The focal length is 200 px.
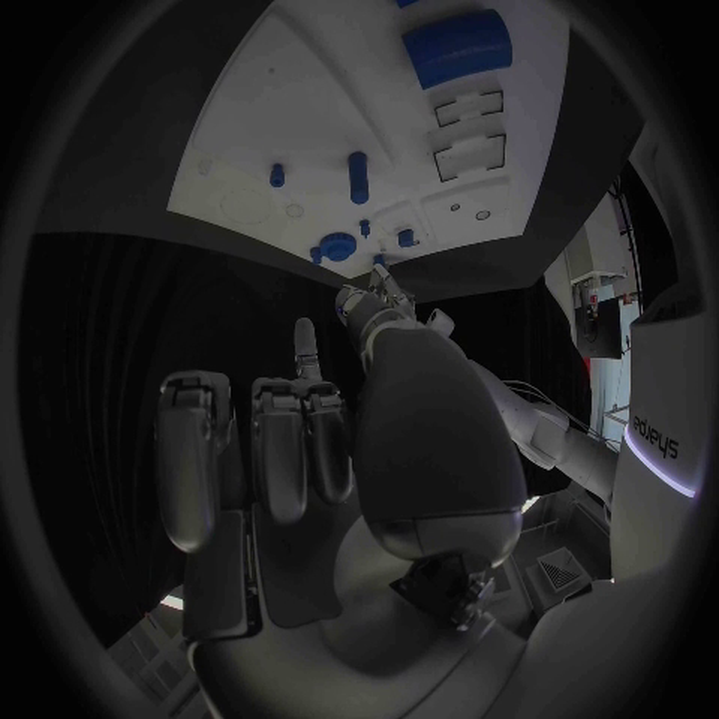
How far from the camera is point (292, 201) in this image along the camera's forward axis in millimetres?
213

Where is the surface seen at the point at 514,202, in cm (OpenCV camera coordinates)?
(22.9, -17.8, 20.2)

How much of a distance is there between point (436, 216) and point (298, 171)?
0.200 meters

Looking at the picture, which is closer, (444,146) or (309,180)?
(444,146)

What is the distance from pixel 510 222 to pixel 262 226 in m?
0.392

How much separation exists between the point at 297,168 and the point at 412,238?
19.6 centimetres

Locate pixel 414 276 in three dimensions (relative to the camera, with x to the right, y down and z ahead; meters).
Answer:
(0.164, -0.181, 0.528)

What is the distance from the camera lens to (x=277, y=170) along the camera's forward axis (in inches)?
5.67

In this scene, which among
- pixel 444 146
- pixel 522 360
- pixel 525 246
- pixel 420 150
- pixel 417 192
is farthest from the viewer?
pixel 522 360

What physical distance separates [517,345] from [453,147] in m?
1.313

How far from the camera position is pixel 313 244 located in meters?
0.321

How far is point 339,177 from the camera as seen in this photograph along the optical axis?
0.171 m

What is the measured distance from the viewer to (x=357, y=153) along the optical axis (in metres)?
0.145

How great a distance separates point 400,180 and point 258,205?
0.174 metres

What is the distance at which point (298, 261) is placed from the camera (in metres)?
0.387

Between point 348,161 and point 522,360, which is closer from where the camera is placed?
point 348,161

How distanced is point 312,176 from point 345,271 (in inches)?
11.30

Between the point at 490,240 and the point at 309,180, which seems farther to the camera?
the point at 490,240

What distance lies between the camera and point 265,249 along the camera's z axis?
317 mm

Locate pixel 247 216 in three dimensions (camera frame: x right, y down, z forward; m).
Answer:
(-0.142, -0.150, 0.220)

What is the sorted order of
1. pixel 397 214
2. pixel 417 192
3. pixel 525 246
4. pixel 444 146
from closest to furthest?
pixel 444 146 → pixel 417 192 → pixel 397 214 → pixel 525 246

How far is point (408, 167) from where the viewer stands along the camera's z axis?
0.176 meters

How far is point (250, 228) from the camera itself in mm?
245
